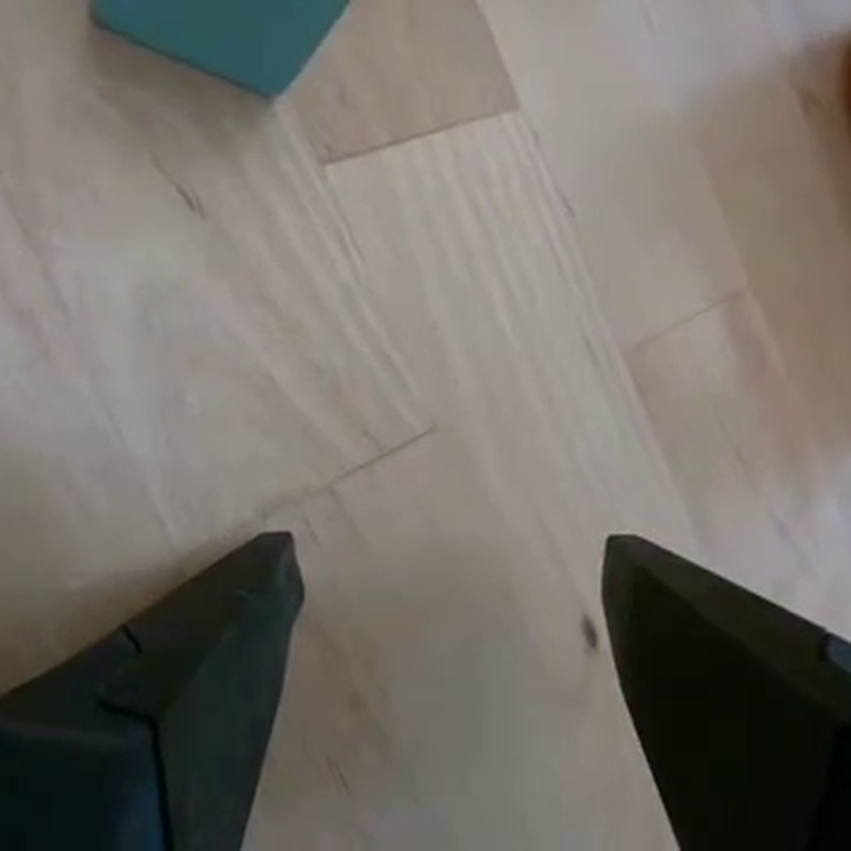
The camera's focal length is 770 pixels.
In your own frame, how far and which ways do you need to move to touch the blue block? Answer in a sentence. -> My fingers reach the blue block once I move 1.1 inches left, 2.7 inches up and 1.0 inches forward.
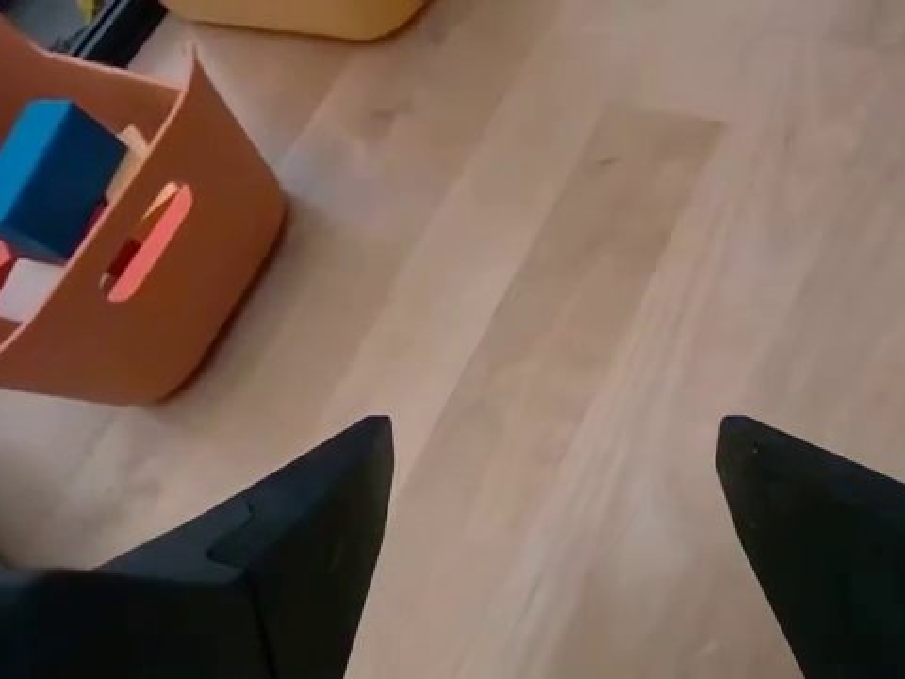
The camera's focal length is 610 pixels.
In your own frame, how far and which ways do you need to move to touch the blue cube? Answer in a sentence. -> My fingers reach the blue cube once I move 7.7 inches left, 1.3 inches up and 6.2 inches forward.
